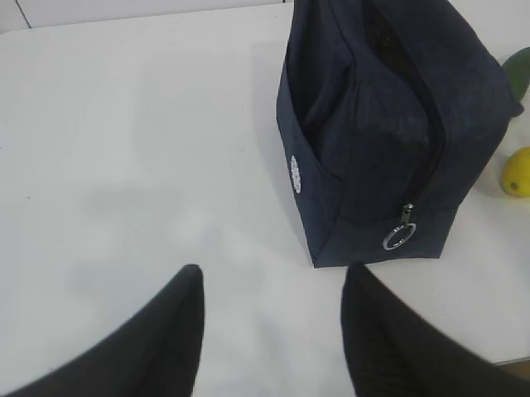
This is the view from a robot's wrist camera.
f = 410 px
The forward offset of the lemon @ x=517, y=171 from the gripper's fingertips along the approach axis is 10.9 in.
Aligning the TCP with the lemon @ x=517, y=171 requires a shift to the right.
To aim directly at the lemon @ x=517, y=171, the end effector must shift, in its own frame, down.
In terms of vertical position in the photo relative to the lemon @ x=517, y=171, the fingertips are further down.
